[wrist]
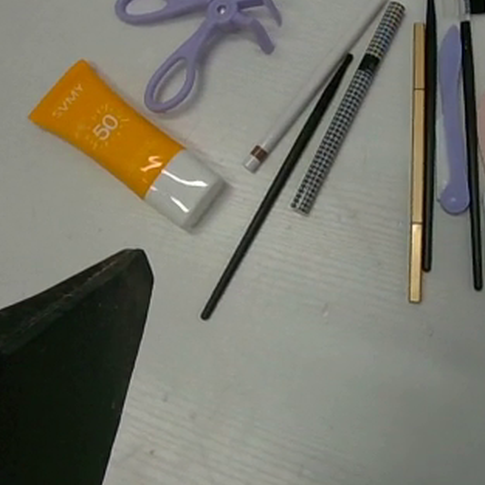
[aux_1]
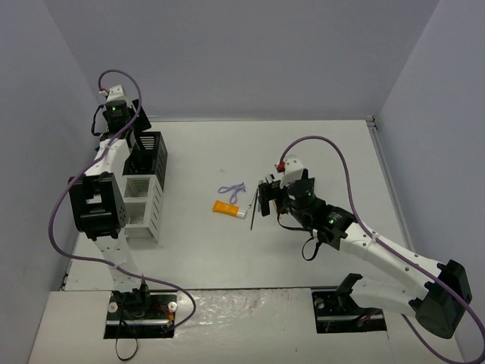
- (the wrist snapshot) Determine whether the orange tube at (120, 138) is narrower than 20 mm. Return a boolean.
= False
